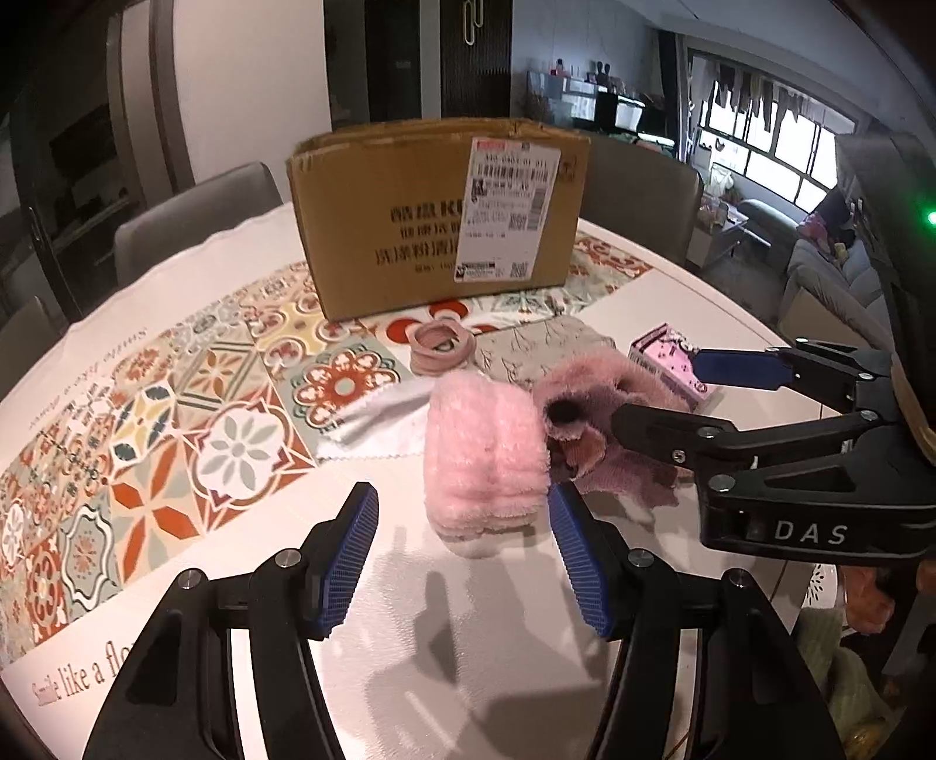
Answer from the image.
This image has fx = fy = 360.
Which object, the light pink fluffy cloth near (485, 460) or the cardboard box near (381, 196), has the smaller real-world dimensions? The light pink fluffy cloth.
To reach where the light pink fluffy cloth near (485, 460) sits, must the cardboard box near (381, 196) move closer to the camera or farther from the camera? Closer.
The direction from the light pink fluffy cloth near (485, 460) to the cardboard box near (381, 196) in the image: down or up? Up.
